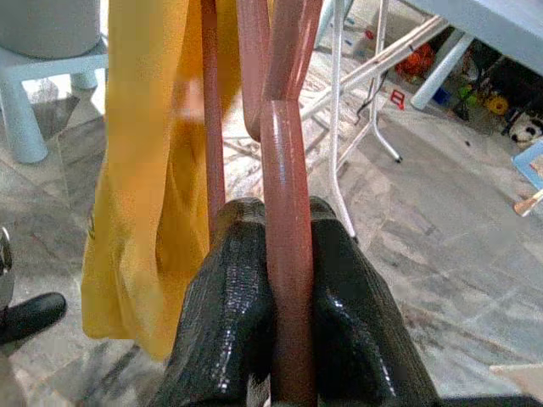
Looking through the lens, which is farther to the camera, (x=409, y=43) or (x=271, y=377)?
(x=409, y=43)

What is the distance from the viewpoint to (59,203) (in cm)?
89.8

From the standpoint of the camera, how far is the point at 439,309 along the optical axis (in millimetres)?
1057

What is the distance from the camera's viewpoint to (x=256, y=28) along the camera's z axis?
0.081 meters

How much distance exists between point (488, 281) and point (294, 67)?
140.1 centimetres

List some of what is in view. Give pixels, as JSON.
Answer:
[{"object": "hanger", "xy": [285, 255]}]

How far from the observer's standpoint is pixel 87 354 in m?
0.715

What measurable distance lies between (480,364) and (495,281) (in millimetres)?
344

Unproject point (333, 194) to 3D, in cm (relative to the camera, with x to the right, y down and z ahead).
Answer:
(21.9, -1.3, 122.2)

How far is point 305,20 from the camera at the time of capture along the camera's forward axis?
61 mm

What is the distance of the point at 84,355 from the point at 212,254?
32.06 inches

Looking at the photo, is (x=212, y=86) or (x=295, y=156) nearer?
(x=295, y=156)

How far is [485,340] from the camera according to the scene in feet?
3.411

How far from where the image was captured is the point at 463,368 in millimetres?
959

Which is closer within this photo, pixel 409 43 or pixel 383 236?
pixel 409 43

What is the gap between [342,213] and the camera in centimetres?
111.7

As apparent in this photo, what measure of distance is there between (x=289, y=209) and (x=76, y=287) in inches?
34.44

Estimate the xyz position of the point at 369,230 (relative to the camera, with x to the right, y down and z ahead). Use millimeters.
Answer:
(336, 109, 1175)
